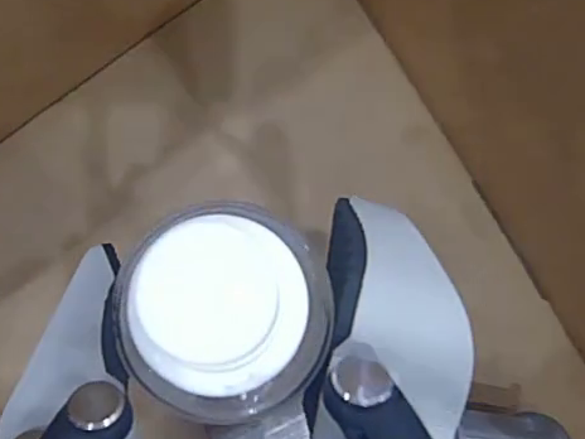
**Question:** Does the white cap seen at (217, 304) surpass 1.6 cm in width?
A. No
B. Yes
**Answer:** B

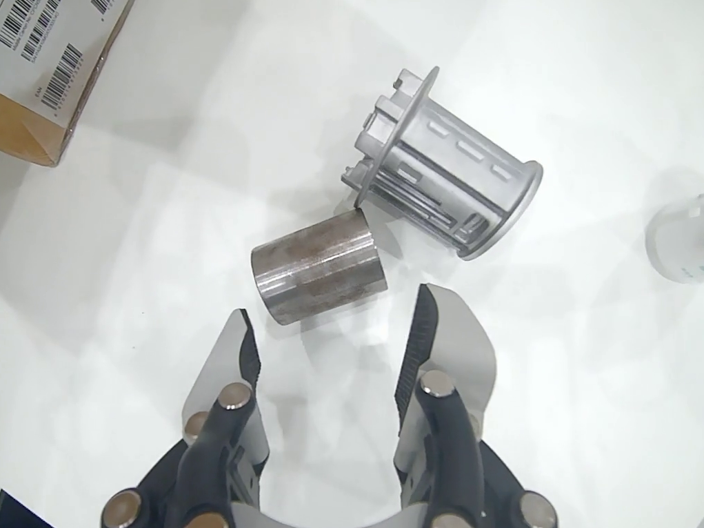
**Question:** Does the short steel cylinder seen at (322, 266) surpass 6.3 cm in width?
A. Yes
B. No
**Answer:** B

